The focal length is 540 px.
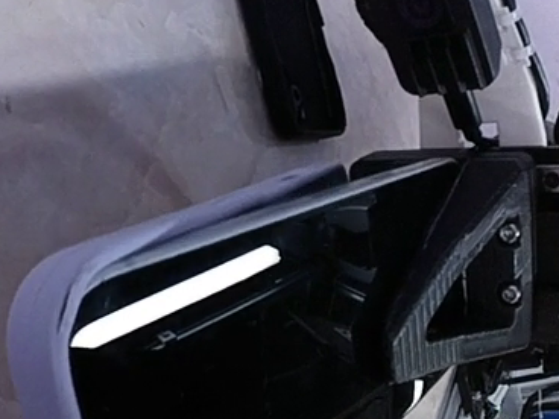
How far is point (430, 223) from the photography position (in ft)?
0.495

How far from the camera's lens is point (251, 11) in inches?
10.26

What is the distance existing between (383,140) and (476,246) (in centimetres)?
27.0

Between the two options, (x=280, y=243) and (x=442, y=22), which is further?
(x=442, y=22)

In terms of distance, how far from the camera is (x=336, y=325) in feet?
0.388

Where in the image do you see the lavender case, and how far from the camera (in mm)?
(58,336), 64 mm

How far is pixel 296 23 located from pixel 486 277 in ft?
0.655

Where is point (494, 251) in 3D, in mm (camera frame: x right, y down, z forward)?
(67, 13, 158)

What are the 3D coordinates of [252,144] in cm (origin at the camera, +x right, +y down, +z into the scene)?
(-1.2, -3.0, 24.5)

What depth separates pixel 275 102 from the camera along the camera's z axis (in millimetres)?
260

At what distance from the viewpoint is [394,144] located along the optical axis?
0.427 m

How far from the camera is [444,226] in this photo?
14.7 centimetres

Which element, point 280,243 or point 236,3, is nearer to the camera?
point 280,243

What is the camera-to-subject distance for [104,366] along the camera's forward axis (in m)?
0.070

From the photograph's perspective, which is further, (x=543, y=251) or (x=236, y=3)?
(x=236, y=3)

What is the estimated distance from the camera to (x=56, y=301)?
6.6cm

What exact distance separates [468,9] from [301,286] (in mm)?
101

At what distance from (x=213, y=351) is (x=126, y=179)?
10.1cm

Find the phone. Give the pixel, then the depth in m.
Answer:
(233,412), 0.091 m
